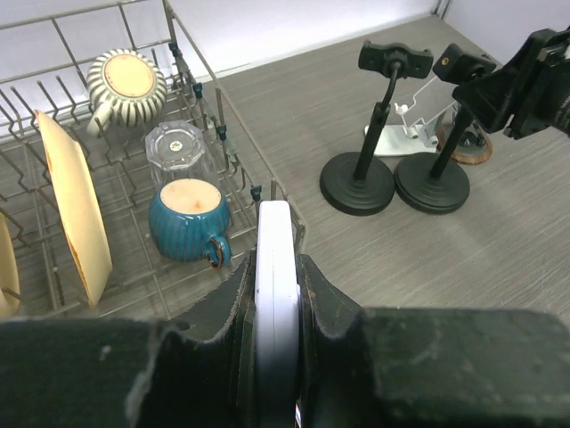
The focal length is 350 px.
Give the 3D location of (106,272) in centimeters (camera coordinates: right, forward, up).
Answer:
(-16.0, 31.0, -5.0)

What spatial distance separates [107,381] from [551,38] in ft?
1.280

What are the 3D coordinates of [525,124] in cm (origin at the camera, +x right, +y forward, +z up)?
(23.3, 33.5, 8.9)

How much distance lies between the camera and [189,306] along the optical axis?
1.379ft

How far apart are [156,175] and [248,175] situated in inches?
4.20

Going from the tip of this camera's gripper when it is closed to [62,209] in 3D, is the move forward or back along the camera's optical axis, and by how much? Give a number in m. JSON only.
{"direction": "forward", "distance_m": 0.108}

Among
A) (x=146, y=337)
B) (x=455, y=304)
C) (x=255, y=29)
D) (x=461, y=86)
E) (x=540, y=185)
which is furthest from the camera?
(x=255, y=29)

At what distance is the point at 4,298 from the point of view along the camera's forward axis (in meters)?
0.289

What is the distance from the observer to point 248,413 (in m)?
0.080

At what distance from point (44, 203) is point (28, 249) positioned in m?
0.070

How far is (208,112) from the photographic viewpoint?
0.483m

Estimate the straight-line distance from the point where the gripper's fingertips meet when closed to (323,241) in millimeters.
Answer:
331

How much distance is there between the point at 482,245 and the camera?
481 mm

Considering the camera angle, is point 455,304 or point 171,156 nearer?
point 171,156

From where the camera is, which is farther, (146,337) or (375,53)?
(375,53)

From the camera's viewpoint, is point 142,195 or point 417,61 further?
point 142,195

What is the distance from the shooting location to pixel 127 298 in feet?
1.379

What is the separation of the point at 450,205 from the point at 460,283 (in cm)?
11.2

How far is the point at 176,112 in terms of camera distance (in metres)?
0.587

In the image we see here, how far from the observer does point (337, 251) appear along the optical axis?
0.468m

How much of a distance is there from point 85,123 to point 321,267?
43.9cm

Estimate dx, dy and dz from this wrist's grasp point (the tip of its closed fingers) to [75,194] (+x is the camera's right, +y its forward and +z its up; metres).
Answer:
(-0.162, 0.123, 0.035)

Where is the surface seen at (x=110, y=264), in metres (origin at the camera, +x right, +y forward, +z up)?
(-0.163, 0.323, -0.045)

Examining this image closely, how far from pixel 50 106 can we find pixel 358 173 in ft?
1.628

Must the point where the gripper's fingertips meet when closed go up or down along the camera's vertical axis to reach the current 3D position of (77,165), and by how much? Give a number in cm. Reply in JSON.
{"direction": "up", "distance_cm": 6.0}

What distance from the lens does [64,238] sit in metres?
0.455

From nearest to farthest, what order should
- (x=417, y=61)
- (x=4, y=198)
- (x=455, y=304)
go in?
(x=417, y=61), (x=455, y=304), (x=4, y=198)
